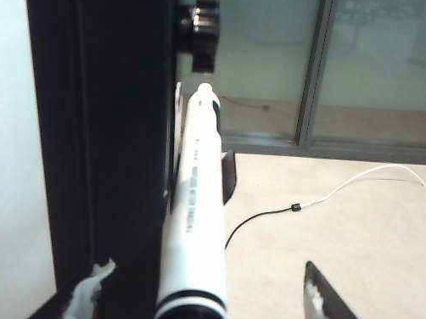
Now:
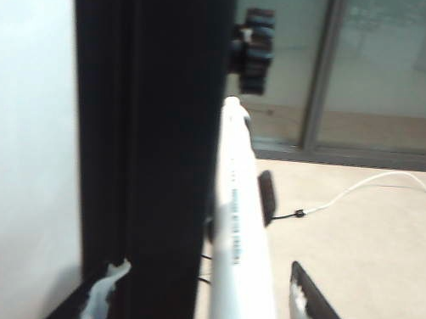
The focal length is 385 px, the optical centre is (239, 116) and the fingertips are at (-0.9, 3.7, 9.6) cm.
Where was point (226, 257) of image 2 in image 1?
[181, 226]
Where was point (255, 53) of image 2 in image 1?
[200, 29]
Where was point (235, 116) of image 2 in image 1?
[204, 100]
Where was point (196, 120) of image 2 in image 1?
[147, 97]
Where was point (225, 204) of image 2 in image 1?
[185, 180]
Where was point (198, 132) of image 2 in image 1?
[150, 109]
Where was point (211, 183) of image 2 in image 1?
[168, 159]
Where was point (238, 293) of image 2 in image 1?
[188, 257]
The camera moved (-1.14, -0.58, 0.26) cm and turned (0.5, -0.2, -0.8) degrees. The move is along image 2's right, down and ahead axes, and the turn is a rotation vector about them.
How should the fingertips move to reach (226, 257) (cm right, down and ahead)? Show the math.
In image 1: (181, 226)
Lens distortion: small
With the camera's turn undone = (181, 226) rotated by (-0.5, 0.2, 0.8) degrees = (181, 229)
Disparity in x = 181 - 226 = -45 px
Pixels from centre = 181 - 239 = -58 px
Depth = (focal length * move right - pixels from centre * move ahead) / disparity = (385 * (-1.14) - (-58) * 0.26) / (-45) = (-438.9 - (-15.08)) / (-45) = -423.82 / (-45) = 9.4 cm
Right of the camera = (x - centre x) * depth / focal length = (226 - 239) * 9.4 / 385 = -0.3 cm
Down from the camera = (y - centre y) * depth / focal length = (257 - 116) * 9.4 / 385 = 3.4 cm
From the fingertips = (right, down, depth) - fingertips = (-0.3, 3.4, 9.4) - (-0.9, 3.7, 9.6) = (0.6, -0.3, -0.2) cm
Between the fingers? yes
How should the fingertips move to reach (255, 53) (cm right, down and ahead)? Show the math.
In image 1: (200, 29)
Lens distortion: small
With the camera's turn undone = (200, 29) rotated by (-0.5, 0.2, 0.8) degrees = (203, 32)
Disparity in x = 203 - 255 = -52 px
Pixels from centre = 203 - 239 = -36 px
Depth = (focal length * move right - pixels from centre * move ahead) / disparity = (385 * (-1.14) - (-36) * 0.26) / (-52) = (-438.9 - (-9.36)) / (-52) = -429.54 / (-52) = 8.3 cm
Right of the camera = (x - centre x) * depth / focal length = (255 - 239) * 8.3 / 385 = 0.3 cm
Down from the camera = (y - centre y) * depth / focal length = (53 - 116) * 8.3 / 385 = -1.4 cm
From the fingertips = (right, down, depth) - fingertips = (0.3, -1.4, 8.3) - (-0.9, 3.7, 9.6) = (1.2, -5.1, -1.3) cm
Between the fingers? no
